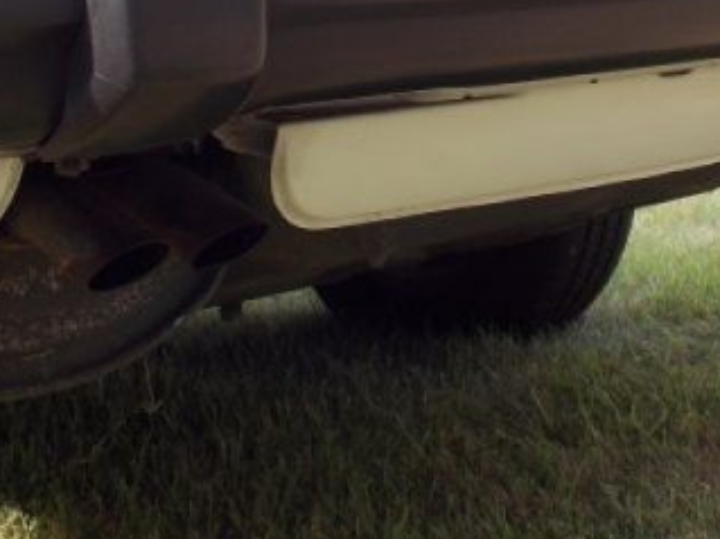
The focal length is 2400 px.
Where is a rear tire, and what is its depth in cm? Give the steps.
Position in the image: (490, 285)
Opposite edges: (326, 307), (624, 253)
Size in the image = √((624 - 326)² + (307 - 253)²) = 303 px
Physical size ≈ 36.5 cm
Depth = focal length · physical size / size in the image = 2400 · 36.5 / 303 = 289.1 cm
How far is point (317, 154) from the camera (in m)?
1.778
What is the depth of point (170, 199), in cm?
182.3
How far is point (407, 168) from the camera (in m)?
1.824
